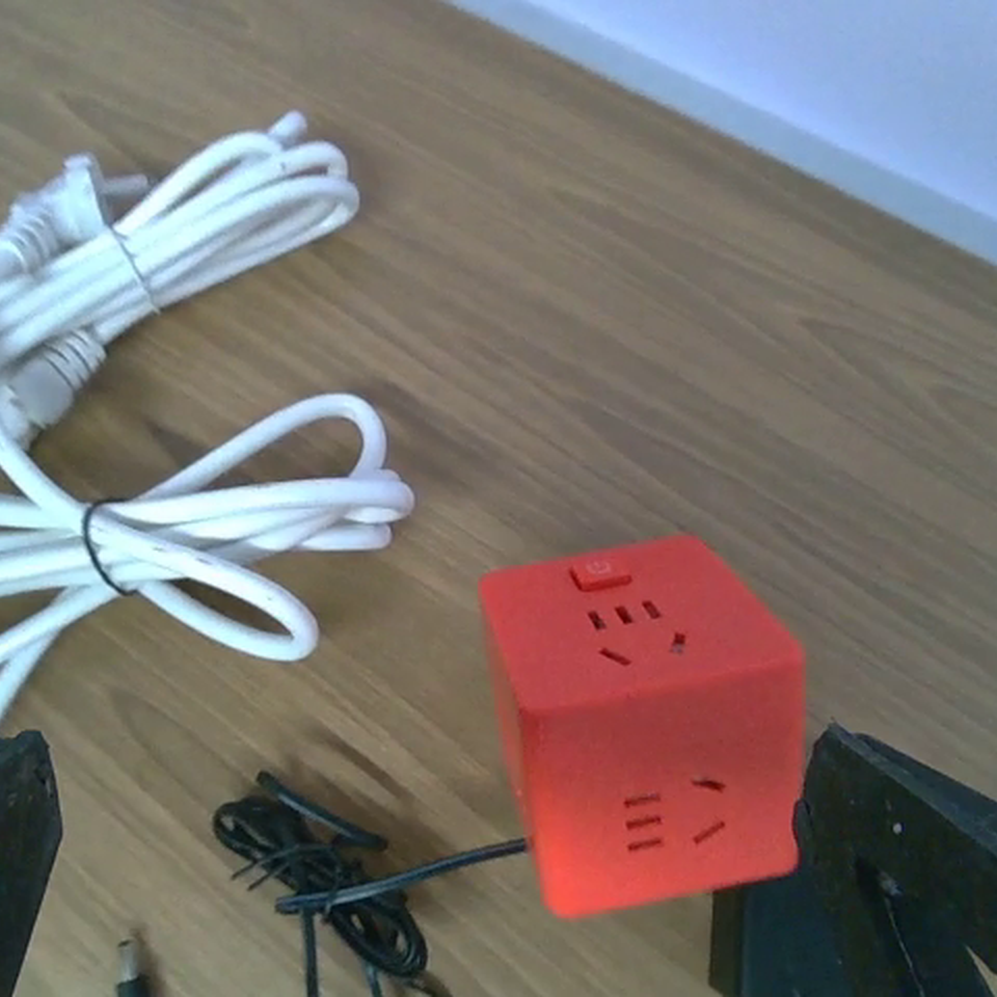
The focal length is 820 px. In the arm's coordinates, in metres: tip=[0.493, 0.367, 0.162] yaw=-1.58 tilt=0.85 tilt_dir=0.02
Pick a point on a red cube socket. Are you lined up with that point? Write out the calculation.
Red cube socket: pixel (647, 680)
Where the gripper would land if lowered vertically: (450, 811)
Offset right in the picture ~ 0.041 m
Offset up in the picture ~ 0.022 m
Picture right, in the arm's axes = (cos(yaw), sin(yaw)) = (cos(-1.58), sin(-1.58)) = (-0.009, -1.000)
Picture up, in the arm's axes = (-sin(yaw), cos(yaw)) = (1.000, -0.009)
Move = offset right * picture right + offset up * picture up = 0.041 * (-0.009, -1.000) + 0.022 * (1.000, -0.009) = (0.022, -0.041) m
Target = tip + move = (0.493, 0.367) + (0.022, -0.041) = (0.515, 0.326) m
Distance to move = sqrt(0.022**2 + (-0.041)**2) = 0.047 m
Lined up (within 0.02 m)? 0.047 >= 0.02, so no
